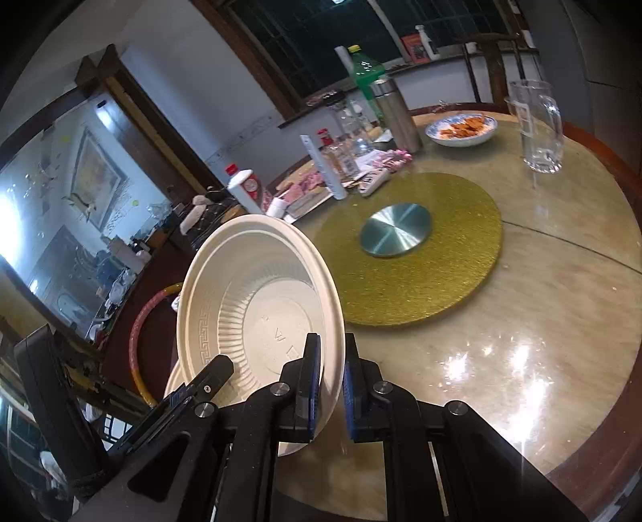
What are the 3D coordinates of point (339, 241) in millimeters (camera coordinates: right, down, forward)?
(21, -61, 429)

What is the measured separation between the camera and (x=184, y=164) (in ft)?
4.97

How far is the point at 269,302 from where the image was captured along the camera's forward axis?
178 mm

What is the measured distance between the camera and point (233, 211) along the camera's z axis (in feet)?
1.98

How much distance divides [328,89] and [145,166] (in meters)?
1.42

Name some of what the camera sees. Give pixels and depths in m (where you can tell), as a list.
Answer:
- glass mug (538,125)
- gold turntable (441,265): 0.292 m
- bowl (257,309): 0.183 m

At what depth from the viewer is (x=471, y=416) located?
0.204 feet

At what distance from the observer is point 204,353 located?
0.17 m

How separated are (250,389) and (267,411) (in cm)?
10.8

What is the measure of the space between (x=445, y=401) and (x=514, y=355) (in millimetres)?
89

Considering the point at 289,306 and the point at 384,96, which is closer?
the point at 289,306

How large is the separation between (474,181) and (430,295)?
0.27 meters

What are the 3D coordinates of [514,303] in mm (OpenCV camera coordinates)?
(217, 32, 226)

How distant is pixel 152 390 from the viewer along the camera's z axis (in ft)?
2.99

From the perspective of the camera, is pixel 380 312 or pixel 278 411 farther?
pixel 380 312

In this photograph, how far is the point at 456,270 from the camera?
0.28m

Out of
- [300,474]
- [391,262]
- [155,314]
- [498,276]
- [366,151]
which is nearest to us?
[300,474]

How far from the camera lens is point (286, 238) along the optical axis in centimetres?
13.3
